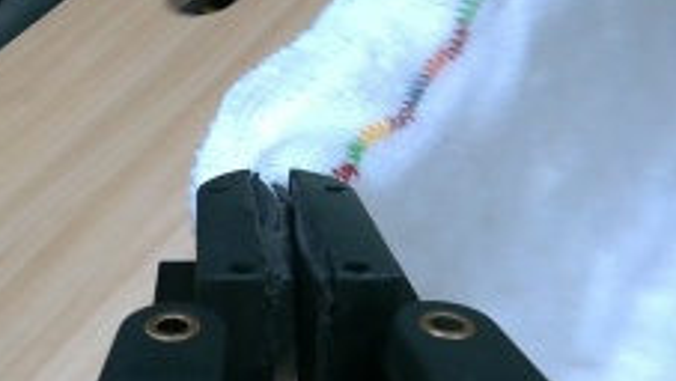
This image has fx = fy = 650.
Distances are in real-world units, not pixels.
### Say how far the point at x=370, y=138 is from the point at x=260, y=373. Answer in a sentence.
The actual distance between the point at x=370, y=138 and the point at x=260, y=373 is close to 2.0 inches.

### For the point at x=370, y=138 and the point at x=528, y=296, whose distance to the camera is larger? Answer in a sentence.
Ranking the point at x=370, y=138 and the point at x=528, y=296 by depth, the farther comes out as the point at x=528, y=296.

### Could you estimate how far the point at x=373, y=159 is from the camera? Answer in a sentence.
The point at x=373, y=159 sits 4.6 inches from the camera.

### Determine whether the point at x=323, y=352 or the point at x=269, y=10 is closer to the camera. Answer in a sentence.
From the camera's viewpoint, the closer of the point at x=323, y=352 and the point at x=269, y=10 is the point at x=323, y=352.

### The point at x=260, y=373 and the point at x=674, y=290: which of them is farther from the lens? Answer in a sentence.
Of the point at x=260, y=373 and the point at x=674, y=290, the one sitting further away is the point at x=674, y=290.

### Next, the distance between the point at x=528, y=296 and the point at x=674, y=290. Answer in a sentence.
The actual distance between the point at x=528, y=296 and the point at x=674, y=290 is close to 2.5 inches.

